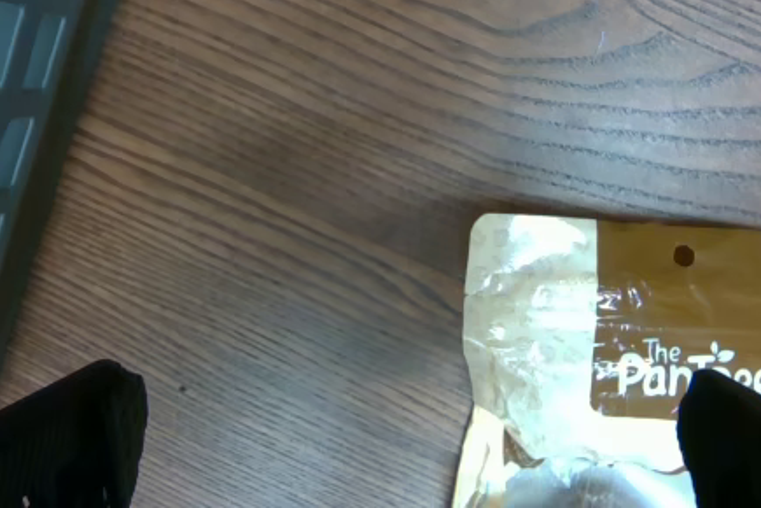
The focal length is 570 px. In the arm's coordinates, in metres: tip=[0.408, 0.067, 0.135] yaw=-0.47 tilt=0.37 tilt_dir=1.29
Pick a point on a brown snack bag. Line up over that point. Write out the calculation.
Brown snack bag: at (614, 305)
Where the gripper would land: (426, 243)
Error right in the picture ~ 0.064 m
Error up in the picture ~ -0.011 m
Picture right, in the arm's axes = (cos(yaw), sin(yaw)) = (cos(-0.47), sin(-0.47)) = (0.892, -0.453)
Picture up, in the arm's axes = (-sin(yaw), cos(yaw)) = (0.453, 0.892)
Move = error right * picture right + error up * picture up = 0.064 * (0.892, -0.453) + (-0.011) * (0.453, 0.892) = (0.052, -0.039) m
Goal = tip + move = (0.408, 0.067) + (0.052, -0.039) = (0.460, 0.028) m
Length of the move = sqrt(0.052**2 + (-0.039)**2) = 0.065 m
Lined up already (within 0.02 m)? 0.065 >= 0.02, so no
